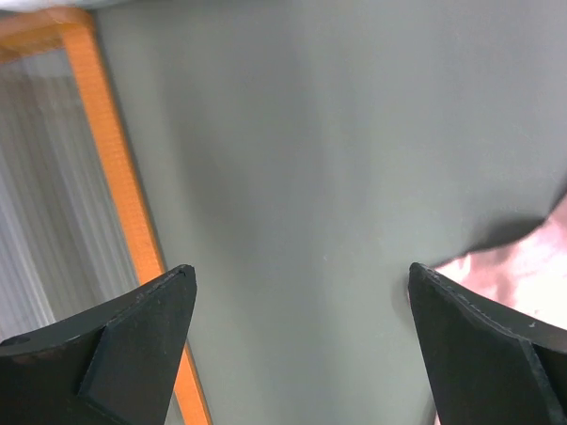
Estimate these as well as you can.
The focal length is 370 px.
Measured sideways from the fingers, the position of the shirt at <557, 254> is 18.5 cm right.
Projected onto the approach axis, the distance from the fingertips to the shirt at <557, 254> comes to 7.4 cm.
